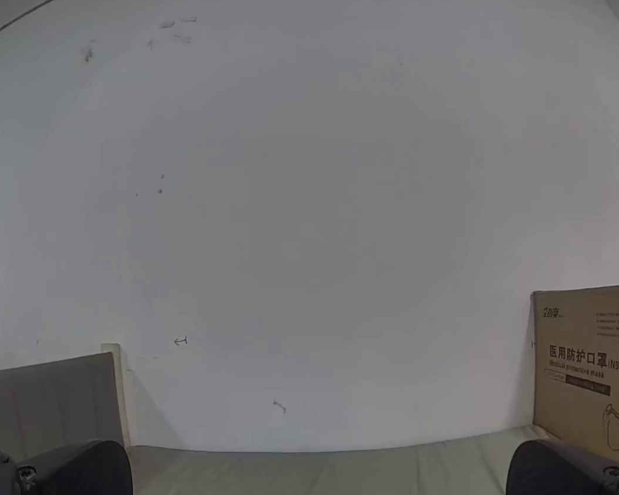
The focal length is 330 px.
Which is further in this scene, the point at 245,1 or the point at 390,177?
the point at 245,1

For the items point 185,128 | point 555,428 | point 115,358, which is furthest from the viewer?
point 185,128

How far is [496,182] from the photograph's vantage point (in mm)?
1101

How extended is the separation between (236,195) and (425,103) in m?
0.790

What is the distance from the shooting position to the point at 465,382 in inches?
38.69

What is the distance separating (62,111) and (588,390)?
240.0 cm

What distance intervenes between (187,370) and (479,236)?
1.110m

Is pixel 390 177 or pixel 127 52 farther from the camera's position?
pixel 127 52

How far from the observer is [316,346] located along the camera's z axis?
1035 millimetres

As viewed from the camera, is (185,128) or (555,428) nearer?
(555,428)

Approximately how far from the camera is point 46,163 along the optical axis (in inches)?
49.25

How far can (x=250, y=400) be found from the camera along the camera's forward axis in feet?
3.322

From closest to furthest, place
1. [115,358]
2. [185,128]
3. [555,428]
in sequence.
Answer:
1. [555,428]
2. [115,358]
3. [185,128]

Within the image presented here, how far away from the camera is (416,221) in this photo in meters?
1.092

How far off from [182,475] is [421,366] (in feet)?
2.707

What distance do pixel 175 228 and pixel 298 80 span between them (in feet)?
2.402

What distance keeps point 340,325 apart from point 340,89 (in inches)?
34.49

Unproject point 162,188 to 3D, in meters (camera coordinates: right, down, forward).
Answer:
(-0.548, -0.229, 1.171)

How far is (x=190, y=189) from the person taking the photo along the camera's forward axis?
1163 millimetres

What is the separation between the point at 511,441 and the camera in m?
0.826

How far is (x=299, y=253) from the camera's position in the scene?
1095mm

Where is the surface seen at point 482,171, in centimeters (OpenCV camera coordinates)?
(63.2, -29.1, 111.1)

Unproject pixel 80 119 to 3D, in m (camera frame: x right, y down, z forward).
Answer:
(-1.074, -0.627, 1.277)
